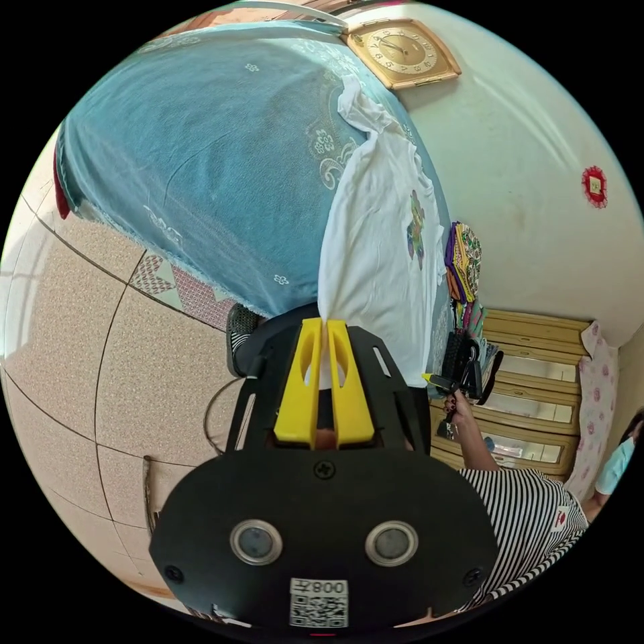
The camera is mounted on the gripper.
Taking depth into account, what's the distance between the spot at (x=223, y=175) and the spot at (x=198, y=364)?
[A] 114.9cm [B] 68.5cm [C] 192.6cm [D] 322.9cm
B
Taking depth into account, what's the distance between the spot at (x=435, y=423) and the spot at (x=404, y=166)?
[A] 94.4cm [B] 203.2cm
B
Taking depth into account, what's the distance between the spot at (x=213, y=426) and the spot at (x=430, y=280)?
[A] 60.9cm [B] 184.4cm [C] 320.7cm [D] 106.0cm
D
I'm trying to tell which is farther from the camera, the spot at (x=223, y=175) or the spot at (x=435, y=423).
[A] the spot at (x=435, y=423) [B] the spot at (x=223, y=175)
A
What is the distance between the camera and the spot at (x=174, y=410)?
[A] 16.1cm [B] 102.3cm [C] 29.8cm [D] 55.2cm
D
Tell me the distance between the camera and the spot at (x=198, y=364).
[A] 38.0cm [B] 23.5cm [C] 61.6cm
C
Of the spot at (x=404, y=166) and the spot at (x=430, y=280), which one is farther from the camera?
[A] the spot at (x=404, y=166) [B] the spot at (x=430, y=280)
B
